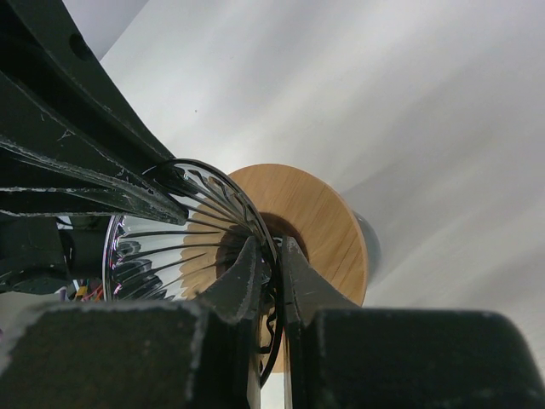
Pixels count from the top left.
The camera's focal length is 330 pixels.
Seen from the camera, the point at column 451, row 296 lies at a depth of 27.2 centimeters.
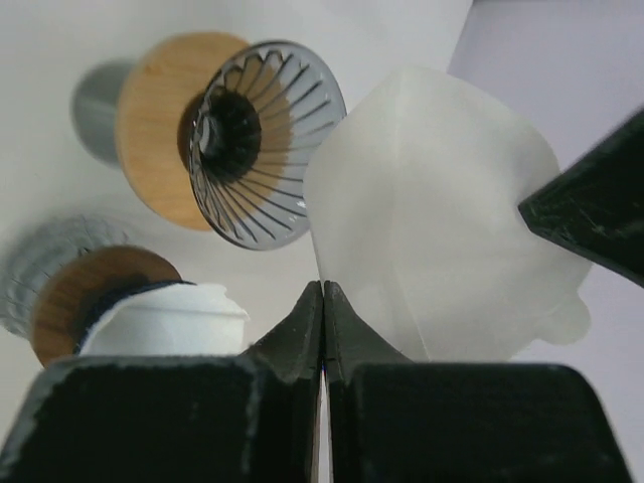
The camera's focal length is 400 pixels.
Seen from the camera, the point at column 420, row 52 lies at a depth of 61.8 centimeters.
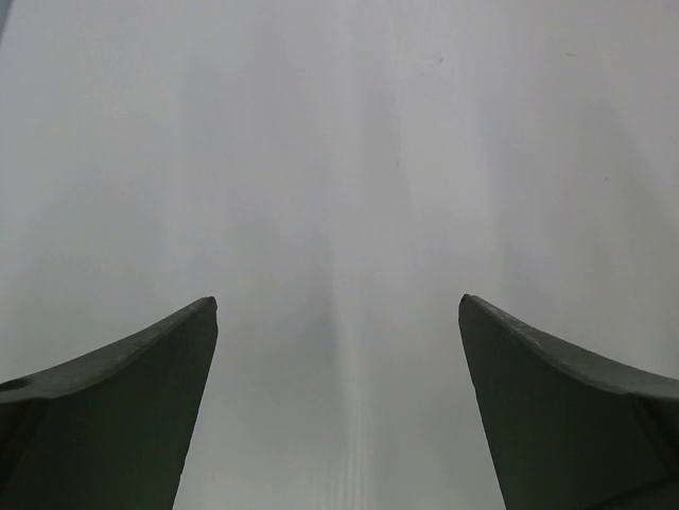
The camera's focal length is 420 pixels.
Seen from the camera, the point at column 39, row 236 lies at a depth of 26.2 centimeters.
